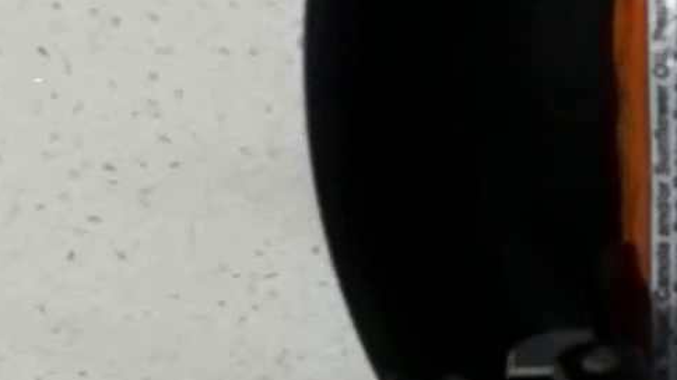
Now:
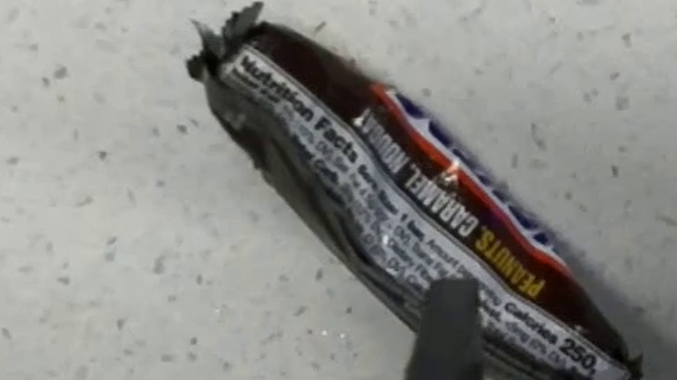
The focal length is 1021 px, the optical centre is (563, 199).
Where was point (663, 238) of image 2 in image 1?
out of view
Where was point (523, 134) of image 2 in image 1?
out of view
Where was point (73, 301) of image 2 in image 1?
out of view
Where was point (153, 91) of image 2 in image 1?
out of view
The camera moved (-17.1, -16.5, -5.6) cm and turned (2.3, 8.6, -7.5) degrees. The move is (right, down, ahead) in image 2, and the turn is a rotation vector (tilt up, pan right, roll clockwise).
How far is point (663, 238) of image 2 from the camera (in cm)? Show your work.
Match in image 1: out of view, so can't triangulate
Depth by eye ≈ 25.4 cm
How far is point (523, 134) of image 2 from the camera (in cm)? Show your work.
Match in image 1: out of view, so can't triangulate
Depth by eye ≈ 24.7 cm
